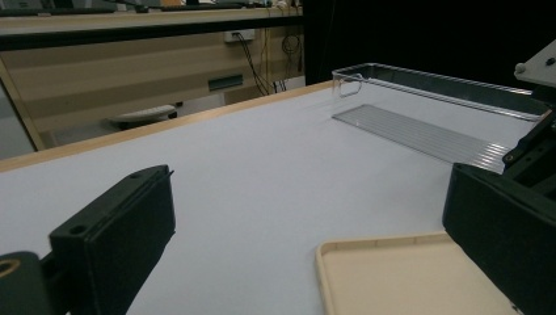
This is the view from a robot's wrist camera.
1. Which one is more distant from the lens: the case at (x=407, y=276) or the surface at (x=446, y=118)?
surface at (x=446, y=118)
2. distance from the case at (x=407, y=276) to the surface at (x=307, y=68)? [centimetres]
147.8
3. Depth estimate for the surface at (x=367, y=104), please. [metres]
0.425
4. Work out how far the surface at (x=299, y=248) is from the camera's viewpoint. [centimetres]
22.4
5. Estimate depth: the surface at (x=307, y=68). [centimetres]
156.1
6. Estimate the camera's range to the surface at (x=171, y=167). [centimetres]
34.0
